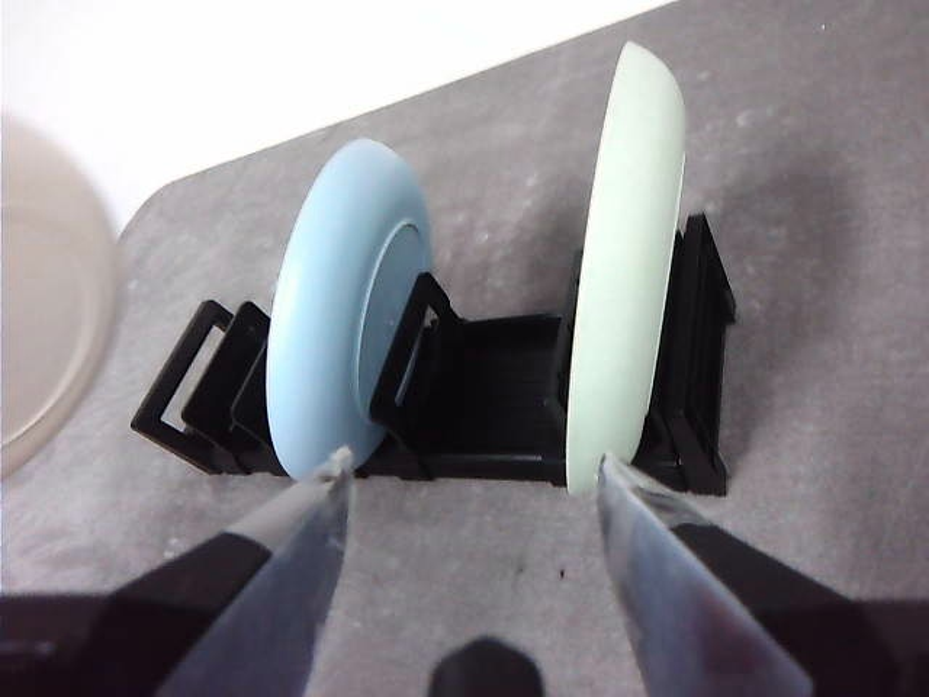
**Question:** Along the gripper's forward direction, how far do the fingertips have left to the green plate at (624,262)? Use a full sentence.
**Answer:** In the pointing direction, the distance still to close between the jaws and the green plate at (624,262) is 9.5 cm.

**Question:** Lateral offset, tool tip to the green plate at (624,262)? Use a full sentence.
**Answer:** The left-right offset of the green plate at (624,262) with respect to the end effector is 4.9 cm to the right.

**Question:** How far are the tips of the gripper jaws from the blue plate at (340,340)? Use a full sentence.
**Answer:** The gap from the gripper tips to the blue plate at (340,340) is around 18.5 cm.

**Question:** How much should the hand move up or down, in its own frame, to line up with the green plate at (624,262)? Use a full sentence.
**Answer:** The up/down move of the end effector in its own frame that lines it up with the green plate at (624,262) is 2.1 cm up.

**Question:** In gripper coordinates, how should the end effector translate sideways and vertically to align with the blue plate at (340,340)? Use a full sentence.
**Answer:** The alignment correction needed for the blue plate at (340,340) in the gripper's own frame is 6.3 cm to the left and 3.5 cm down.

